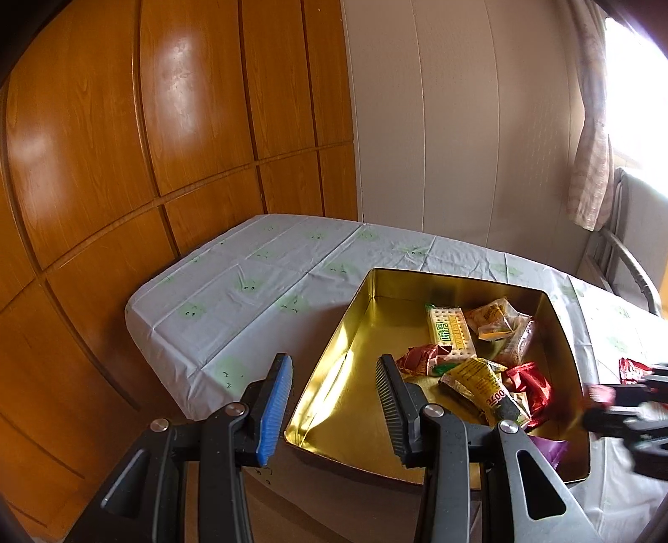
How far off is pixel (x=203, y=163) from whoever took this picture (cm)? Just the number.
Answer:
65.7
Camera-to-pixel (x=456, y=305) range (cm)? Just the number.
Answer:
35.4
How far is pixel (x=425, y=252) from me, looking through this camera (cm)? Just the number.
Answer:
50.1
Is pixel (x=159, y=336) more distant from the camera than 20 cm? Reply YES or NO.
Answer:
YES
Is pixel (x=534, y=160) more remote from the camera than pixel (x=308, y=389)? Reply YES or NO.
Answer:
YES
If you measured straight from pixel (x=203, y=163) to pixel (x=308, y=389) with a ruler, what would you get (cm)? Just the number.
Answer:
71.9
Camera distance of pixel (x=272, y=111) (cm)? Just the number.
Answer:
82.6
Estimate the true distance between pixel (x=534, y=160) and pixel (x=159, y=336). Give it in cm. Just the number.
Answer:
155.2
